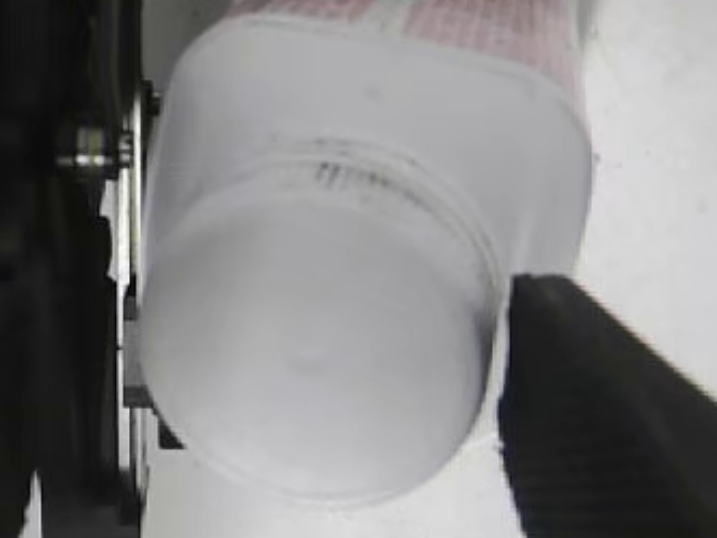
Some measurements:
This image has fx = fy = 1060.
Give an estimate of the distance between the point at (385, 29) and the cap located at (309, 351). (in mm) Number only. 45
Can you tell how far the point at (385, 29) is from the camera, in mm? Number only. 134
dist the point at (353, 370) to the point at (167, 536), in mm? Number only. 204
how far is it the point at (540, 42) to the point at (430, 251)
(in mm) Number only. 50
